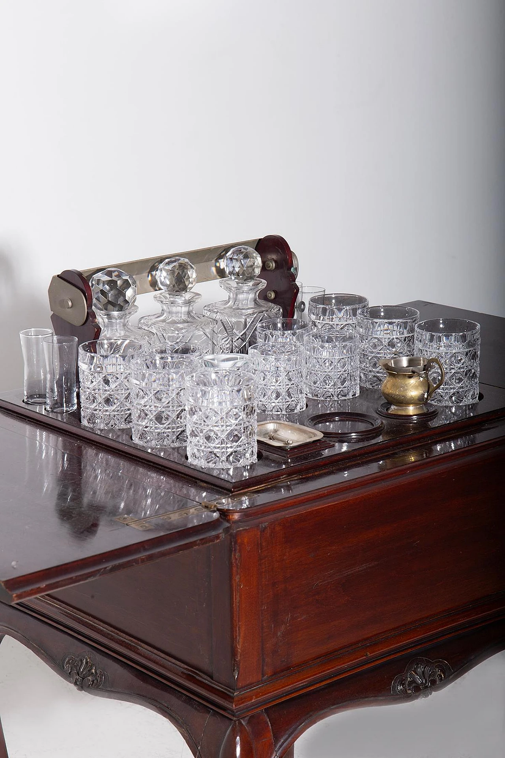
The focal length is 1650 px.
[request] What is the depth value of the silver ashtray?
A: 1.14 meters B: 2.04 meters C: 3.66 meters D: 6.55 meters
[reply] B
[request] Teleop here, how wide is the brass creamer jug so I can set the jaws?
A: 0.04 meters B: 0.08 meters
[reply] B
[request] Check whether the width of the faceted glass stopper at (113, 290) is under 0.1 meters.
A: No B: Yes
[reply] B
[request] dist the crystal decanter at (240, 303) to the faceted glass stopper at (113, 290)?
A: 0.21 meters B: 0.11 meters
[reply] A
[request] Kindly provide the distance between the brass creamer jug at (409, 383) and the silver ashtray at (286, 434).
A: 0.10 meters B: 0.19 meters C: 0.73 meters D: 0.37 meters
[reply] B
